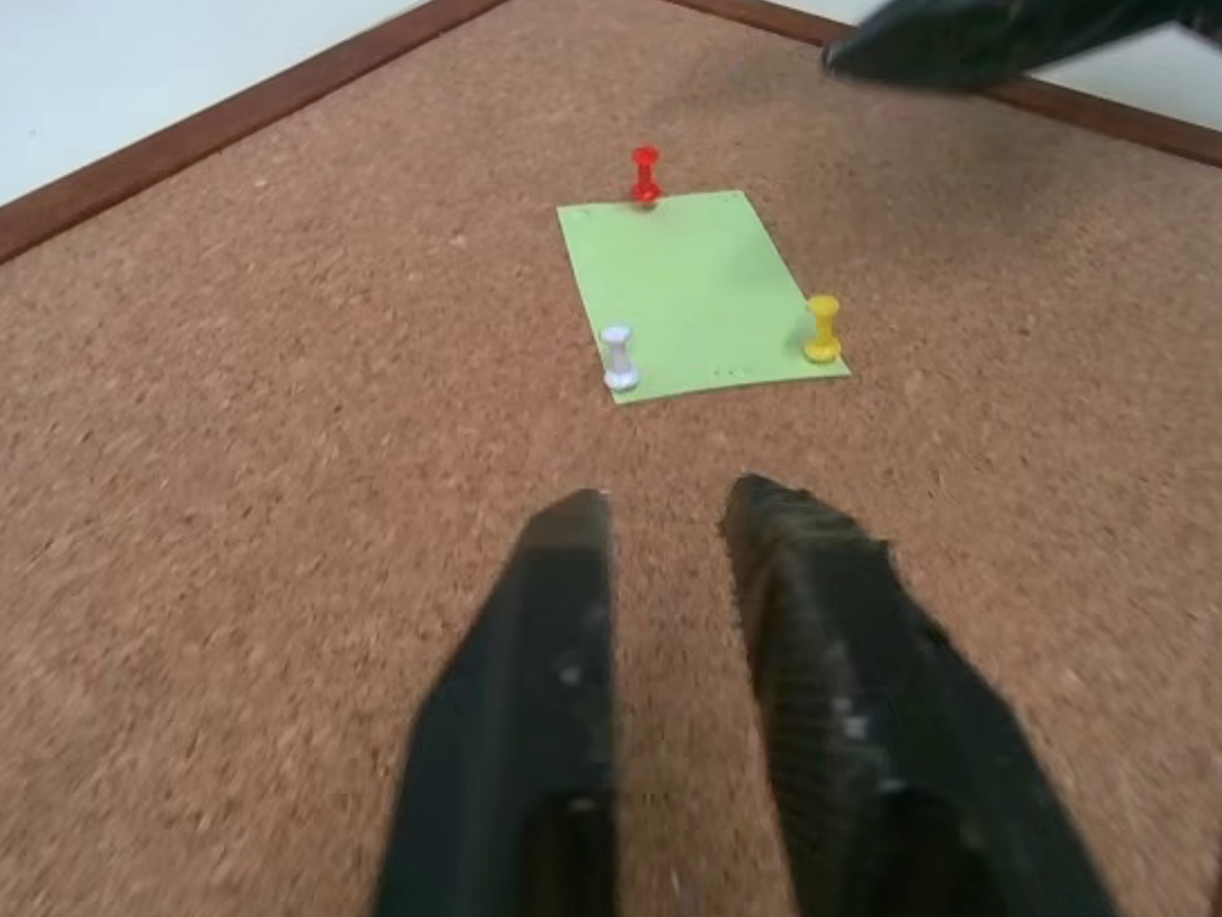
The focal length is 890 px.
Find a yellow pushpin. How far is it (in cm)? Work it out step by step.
Location: (826, 323)
Edge pixels: (822, 294), (822, 364)
Span in the image = 364 - 294 = 70 px
Actual span ≈ 1.5 cm
Distance = focal length * actual span / span in the image = 890 * 1.5 / 70 = 19.1 cm
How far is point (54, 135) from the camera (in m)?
0.261
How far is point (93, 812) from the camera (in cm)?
12.2
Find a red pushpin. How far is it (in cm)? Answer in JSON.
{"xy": [646, 173], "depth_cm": 22.4}
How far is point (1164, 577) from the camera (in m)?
0.155
